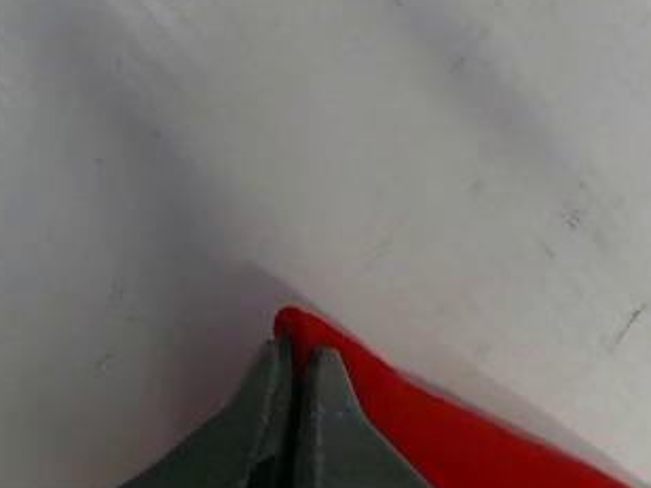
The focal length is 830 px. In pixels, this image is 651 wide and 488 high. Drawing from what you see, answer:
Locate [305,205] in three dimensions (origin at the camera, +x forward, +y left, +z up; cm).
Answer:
(17.4, 0.4, 0.8)

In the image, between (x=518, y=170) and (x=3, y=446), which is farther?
(x=518, y=170)

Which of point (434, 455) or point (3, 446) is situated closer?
point (3, 446)

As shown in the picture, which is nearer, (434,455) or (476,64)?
(476,64)

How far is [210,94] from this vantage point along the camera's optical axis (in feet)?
0.526

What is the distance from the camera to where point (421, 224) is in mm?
185

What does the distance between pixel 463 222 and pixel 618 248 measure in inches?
1.80

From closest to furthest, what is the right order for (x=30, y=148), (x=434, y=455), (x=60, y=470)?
(x=30, y=148), (x=60, y=470), (x=434, y=455)

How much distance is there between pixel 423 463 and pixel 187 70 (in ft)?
0.358

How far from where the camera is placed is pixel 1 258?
0.157 meters

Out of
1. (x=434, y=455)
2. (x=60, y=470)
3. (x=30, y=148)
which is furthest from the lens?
(x=434, y=455)

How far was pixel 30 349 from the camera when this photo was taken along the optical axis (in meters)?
0.163

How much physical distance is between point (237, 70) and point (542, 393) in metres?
0.114

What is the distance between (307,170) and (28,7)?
0.061 meters

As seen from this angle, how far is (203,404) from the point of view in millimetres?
179

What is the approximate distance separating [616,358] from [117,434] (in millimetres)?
128

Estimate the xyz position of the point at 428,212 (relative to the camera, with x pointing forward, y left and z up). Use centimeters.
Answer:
(18.4, -2.3, 0.7)

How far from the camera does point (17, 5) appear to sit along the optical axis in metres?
0.145

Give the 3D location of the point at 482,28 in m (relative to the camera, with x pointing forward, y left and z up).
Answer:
(0.175, -0.033, 0.045)

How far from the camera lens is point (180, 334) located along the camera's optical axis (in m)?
0.173

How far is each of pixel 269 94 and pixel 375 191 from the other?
0.104 feet

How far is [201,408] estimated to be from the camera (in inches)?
7.08

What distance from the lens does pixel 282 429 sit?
103 mm
